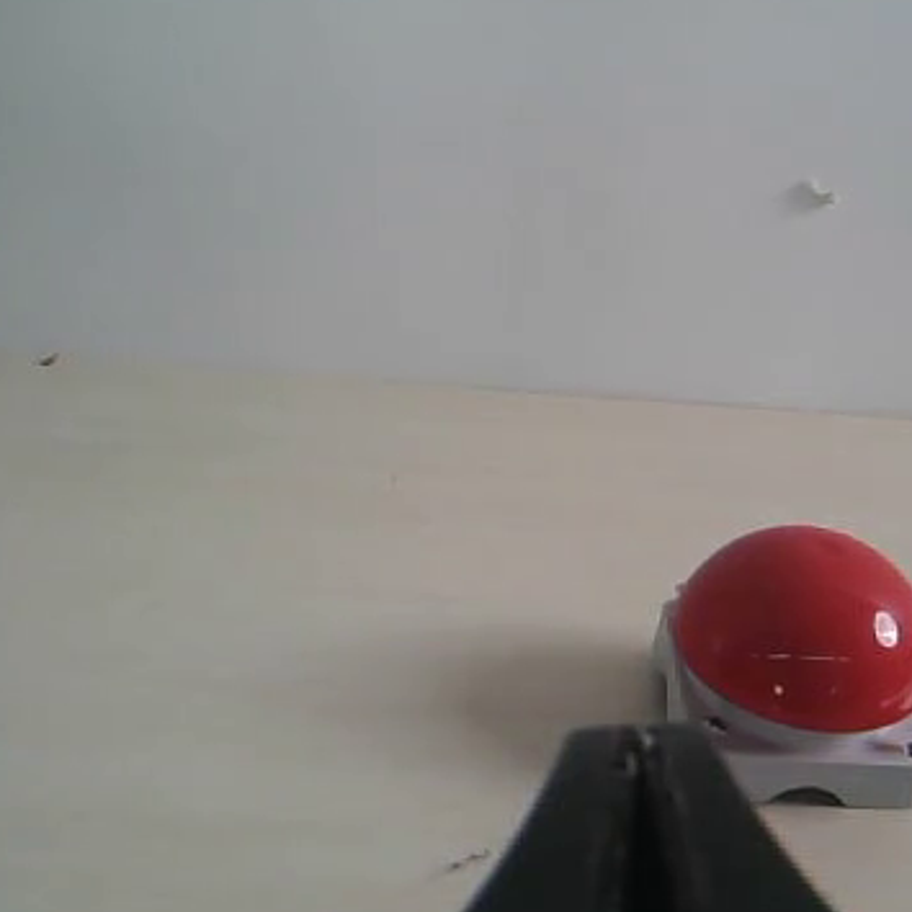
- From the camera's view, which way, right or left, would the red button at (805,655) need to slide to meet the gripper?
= left
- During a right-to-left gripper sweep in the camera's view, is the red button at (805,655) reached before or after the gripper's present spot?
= before
